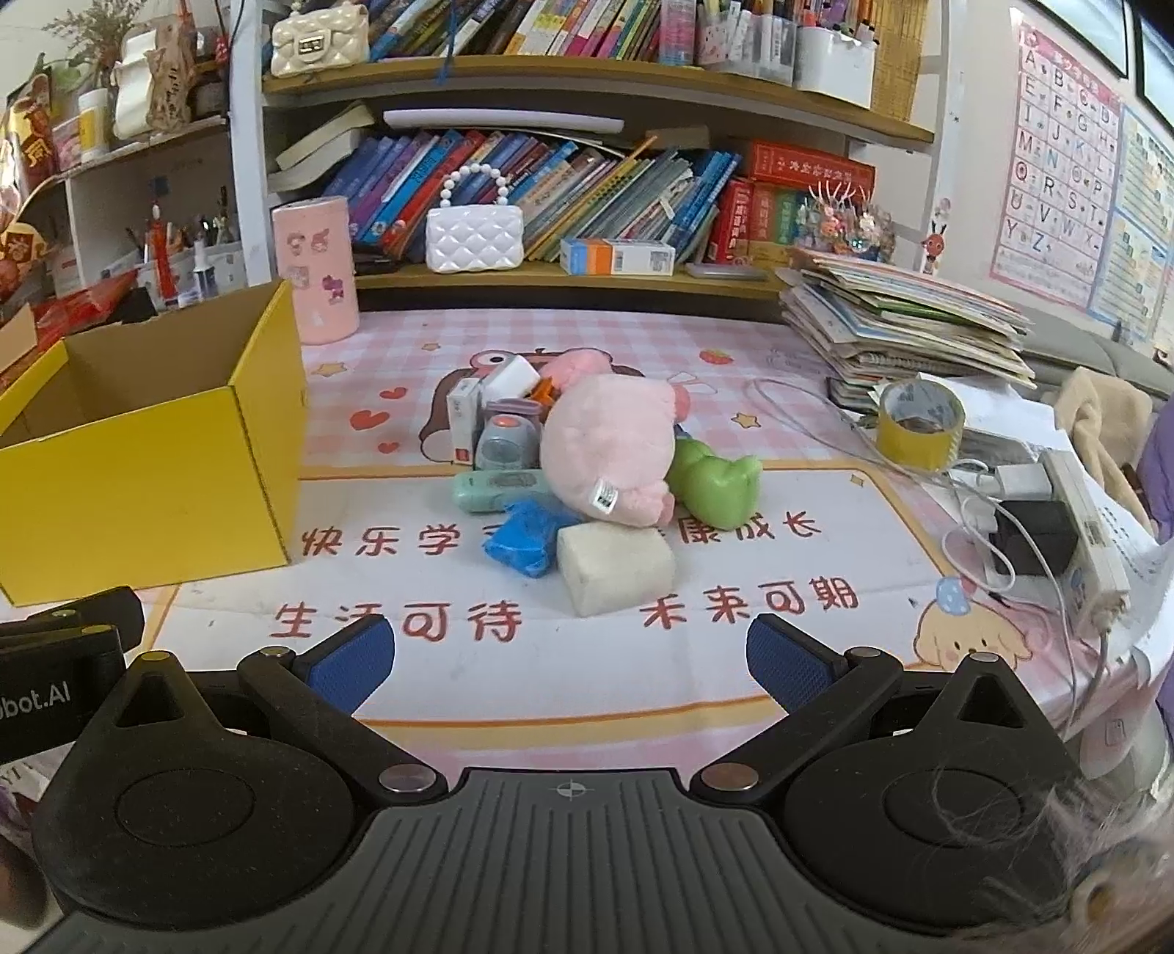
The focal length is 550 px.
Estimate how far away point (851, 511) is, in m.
0.36
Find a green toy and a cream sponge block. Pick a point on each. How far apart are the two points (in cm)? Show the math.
Green toy: at (716, 481), depth ≈ 31.5 cm
Cream sponge block: at (615, 569), depth ≈ 26.7 cm
Offset in the image plane ≈ 7.8 cm
Depth offset = 31.5 − 26.7 = 4.8 cm
Distance = √(offset in the image plane² + depth offset²) = √(7.8² + 4.8²) = 9.2 cm
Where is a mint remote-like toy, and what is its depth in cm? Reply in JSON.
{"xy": [500, 490], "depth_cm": 32.9}
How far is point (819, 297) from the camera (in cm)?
56.1
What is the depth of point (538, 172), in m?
0.63
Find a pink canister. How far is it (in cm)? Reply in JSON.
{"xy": [316, 272], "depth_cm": 51.2}
